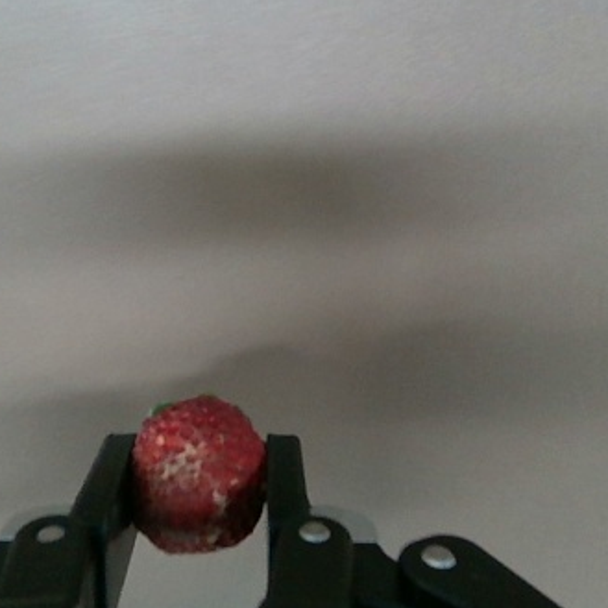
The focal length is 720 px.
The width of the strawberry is 2.6 cm.
